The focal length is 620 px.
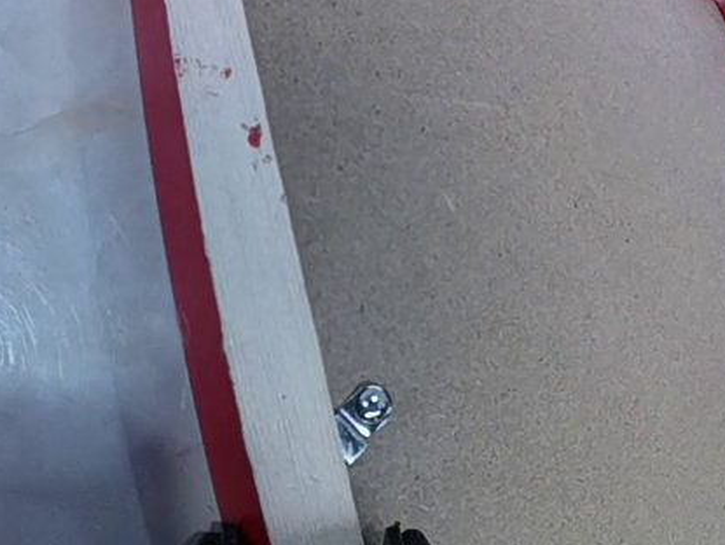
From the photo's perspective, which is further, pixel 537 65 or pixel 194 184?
pixel 537 65

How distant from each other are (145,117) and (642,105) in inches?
6.56

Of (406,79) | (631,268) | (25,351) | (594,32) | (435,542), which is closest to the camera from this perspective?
(25,351)

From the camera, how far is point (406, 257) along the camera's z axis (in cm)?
12.7

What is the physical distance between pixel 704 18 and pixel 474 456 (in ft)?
0.868

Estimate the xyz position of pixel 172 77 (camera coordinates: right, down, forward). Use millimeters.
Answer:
(-32, -34, 99)

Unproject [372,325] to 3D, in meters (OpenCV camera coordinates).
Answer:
(0.002, 0.010, 0.119)

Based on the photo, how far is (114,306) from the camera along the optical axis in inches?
3.84

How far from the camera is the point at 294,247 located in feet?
0.352

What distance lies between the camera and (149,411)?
9.6 centimetres

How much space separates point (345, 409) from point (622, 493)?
0.275 ft

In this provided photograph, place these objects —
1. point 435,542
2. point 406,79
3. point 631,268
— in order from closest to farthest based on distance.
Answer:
point 435,542 < point 406,79 < point 631,268

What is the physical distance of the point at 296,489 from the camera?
3.57 inches

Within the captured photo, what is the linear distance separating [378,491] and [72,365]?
0.193ft

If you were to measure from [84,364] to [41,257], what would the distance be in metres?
0.019

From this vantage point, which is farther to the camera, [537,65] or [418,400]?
[537,65]

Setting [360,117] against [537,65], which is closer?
[360,117]

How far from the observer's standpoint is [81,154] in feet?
0.329

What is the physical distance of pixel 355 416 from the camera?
0.112 m

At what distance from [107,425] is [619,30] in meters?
0.210

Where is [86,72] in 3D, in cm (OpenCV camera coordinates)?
(-5.2, -3.8, 10.4)

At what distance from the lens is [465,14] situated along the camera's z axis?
0.160 m

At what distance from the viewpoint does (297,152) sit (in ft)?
0.399
